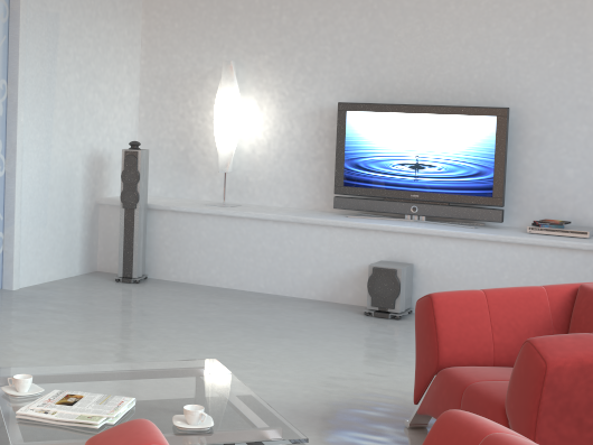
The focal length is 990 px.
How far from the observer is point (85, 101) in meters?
8.35

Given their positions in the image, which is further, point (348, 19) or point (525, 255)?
point (348, 19)

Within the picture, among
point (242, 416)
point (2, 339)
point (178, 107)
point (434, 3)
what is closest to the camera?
point (242, 416)

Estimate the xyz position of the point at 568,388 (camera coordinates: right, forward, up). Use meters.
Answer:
(0.97, 3.70, -0.59)

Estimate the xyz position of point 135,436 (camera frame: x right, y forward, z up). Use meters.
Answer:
(-0.39, 2.40, -0.51)

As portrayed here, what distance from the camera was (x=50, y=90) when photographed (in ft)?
25.9

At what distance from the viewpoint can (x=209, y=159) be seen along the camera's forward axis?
8.89 m

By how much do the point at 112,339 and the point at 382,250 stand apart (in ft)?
7.77

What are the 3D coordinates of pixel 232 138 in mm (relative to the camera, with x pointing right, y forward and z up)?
(-548, 8405, 714)

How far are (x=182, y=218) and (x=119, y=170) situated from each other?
0.97 m

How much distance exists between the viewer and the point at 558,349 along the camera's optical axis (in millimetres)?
3715

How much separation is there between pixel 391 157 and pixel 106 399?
451 centimetres

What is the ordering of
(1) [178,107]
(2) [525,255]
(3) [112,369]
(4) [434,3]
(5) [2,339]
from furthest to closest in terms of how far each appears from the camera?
(1) [178,107] → (4) [434,3] → (2) [525,255] → (5) [2,339] → (3) [112,369]

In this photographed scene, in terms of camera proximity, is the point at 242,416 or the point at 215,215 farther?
the point at 215,215

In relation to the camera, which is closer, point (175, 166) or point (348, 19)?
point (348, 19)

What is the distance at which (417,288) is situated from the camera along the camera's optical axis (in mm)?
7607

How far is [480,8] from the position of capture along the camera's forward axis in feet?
25.7

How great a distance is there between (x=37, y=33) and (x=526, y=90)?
12.6 ft

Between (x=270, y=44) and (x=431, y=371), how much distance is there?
4649 millimetres

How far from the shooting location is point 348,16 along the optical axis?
8.26 m

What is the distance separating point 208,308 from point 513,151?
265cm

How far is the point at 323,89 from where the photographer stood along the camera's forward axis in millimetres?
8405

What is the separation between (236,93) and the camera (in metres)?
8.37
